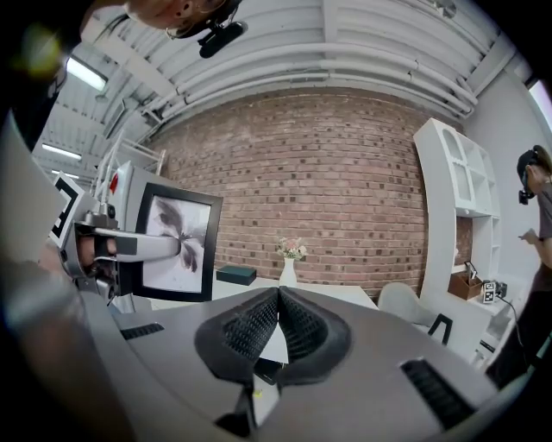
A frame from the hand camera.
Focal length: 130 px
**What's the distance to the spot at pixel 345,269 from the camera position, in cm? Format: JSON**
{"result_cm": 83.9}

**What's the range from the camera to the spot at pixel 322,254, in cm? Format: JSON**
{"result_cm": 88.2}

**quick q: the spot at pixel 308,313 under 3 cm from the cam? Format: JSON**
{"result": false}

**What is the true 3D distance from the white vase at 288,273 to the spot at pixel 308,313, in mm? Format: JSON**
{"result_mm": 709}

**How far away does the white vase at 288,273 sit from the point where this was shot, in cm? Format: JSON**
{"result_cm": 73.2}

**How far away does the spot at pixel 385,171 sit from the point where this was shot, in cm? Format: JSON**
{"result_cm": 81.9}

